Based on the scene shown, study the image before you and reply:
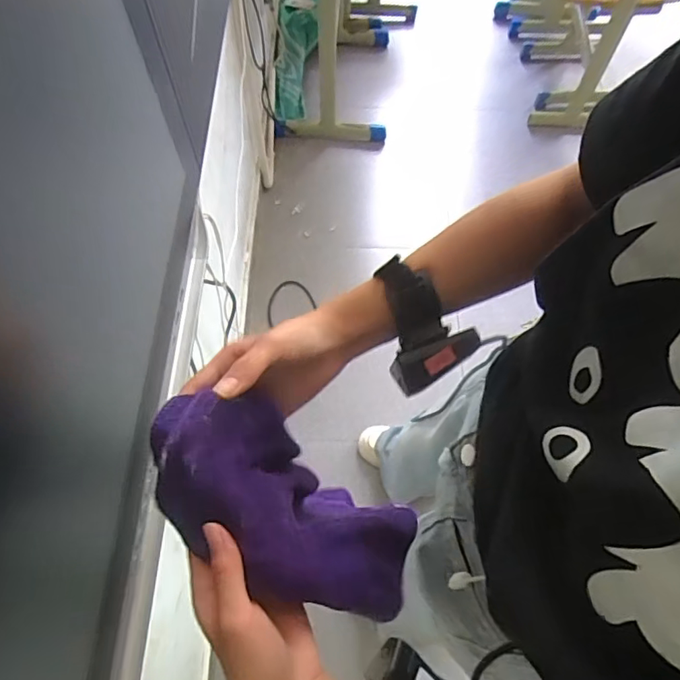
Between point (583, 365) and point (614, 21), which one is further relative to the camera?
point (614, 21)

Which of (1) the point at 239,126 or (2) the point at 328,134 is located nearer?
(1) the point at 239,126

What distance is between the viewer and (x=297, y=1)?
2.055m

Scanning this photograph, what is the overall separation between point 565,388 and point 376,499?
1089 mm

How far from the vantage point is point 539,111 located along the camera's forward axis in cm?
193.8

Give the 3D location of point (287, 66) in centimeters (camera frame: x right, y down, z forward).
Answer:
(-19.0, -99.6, 195.3)

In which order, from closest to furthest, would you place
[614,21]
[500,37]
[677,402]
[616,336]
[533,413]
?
[677,402] → [616,336] → [533,413] → [614,21] → [500,37]

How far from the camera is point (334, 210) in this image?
175.2 centimetres

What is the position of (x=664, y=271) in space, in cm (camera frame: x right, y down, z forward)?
(12.8, -2.7, 21.2)

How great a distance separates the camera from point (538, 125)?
1.899 m

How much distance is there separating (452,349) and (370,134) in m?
1.598

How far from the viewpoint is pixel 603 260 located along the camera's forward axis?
239 mm

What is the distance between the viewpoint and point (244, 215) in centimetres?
159.5

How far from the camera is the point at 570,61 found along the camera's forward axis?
6.629 ft

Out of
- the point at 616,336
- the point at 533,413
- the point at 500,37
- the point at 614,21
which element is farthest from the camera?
the point at 500,37

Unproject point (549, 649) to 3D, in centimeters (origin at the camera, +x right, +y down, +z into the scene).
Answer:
(9.7, 14.4, 24.9)

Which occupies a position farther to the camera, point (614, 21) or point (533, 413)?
point (614, 21)

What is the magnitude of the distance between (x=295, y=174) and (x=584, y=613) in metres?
1.673

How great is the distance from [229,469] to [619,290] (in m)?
0.241

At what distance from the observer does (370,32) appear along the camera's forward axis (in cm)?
206.4

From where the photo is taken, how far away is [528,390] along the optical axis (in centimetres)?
30.2

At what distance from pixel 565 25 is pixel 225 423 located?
2474 mm

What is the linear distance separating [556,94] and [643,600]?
2046 millimetres
